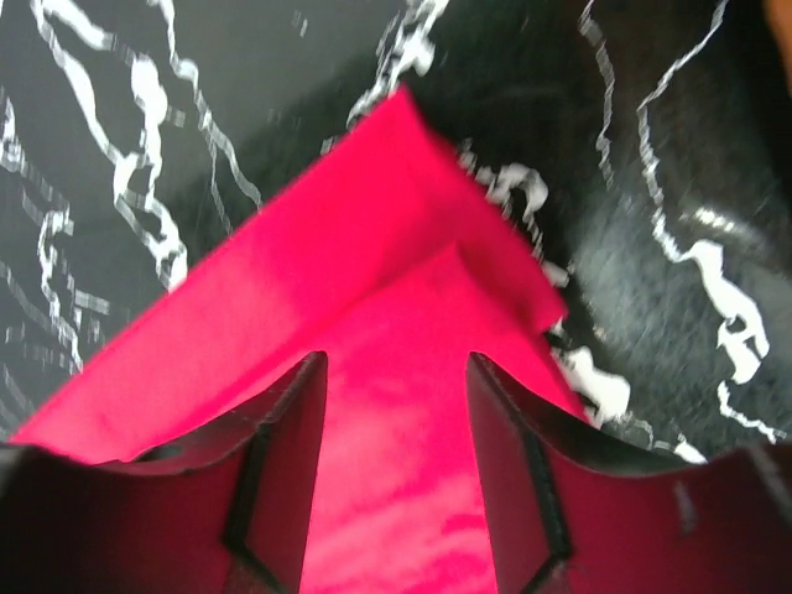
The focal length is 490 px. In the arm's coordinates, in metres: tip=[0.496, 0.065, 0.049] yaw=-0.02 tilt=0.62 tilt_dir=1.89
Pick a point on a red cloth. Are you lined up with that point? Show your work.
Red cloth: pixel (384, 265)
Going straight down, the gripper lands at: (416, 329)
Error right in the image ~ -0.012 m
Error up in the image ~ 0.024 m
Image right, in the arm's axes = (cos(yaw), sin(yaw)) = (cos(-0.02), sin(-0.02)) = (1.000, -0.020)
Image up, in the arm's axes = (-sin(yaw), cos(yaw)) = (0.020, 1.000)
Move = error right * image right + error up * image up = -0.012 * (1.000, -0.020) + 0.024 * (0.020, 1.000) = (-0.012, 0.024) m
Goal = tip + move = (0.496, 0.065) + (-0.012, 0.024) = (0.484, 0.089) m
Distance to move = sqrt((-0.012)**2 + 0.024**2) = 0.027 m
Lined up (within 0.02 m)? 0.027 >= 0.02, so no
